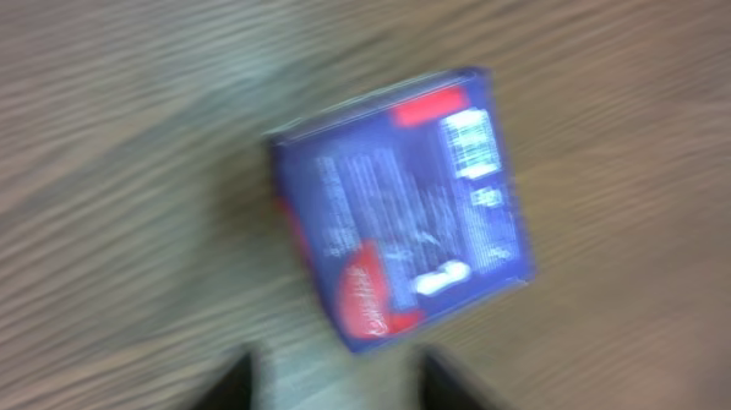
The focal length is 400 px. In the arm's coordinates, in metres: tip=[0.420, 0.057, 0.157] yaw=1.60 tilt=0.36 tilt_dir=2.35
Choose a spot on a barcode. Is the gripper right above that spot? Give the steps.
Barcode: at (468, 126)
Where the gripper would land: (267, 228)
Gap right in the image ≈ 0.091 m
Gap up in the image ≈ 0.060 m
Image right, in the arm's axes = (cos(yaw), sin(yaw)) = (cos(1.60), sin(1.60)) = (-0.029, 1.000)
Image up, in the arm's axes = (-sin(yaw), cos(yaw)) = (-1.000, -0.029)
Move = gap right · image right + gap up · image up = 0.091 · (-0.029, 1.000) + 0.060 · (-1.000, -0.029) = (-0.063, 0.089) m
New position = tip + move = (0.420, 0.057) + (-0.063, 0.089) = (0.357, 0.146) m
Distance to move = √((-0.063)² + 0.089²) = 0.109 m
Lined up (within 0.02 m)? 0.109 ≥ 0.02, so no
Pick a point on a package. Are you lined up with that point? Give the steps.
Package: at (394, 190)
Where the gripper would land: (267, 228)
Gap right in the image ≈ 0.053 m
Gap up in the image ≈ 0.030 m
Image right, in the arm's axes = (cos(yaw), sin(yaw)) = (cos(1.60), sin(1.60)) = (-0.029, 1.000)
Image up, in the arm's axes = (-sin(yaw), cos(yaw)) = (-1.000, -0.029)
Move = gap right · image right + gap up · image up = 0.053 · (-0.029, 1.000) + 0.030 · (-1.000, -0.029) = (-0.032, 0.052) m
New position = tip + move = (0.420, 0.057) + (-0.032, 0.052) = (0.388, 0.109) m
Distance to move = √((-0.032)² + 0.052²) = 0.061 m
Lined up (within 0.02 m)? 0.061 ≥ 0.02, so no
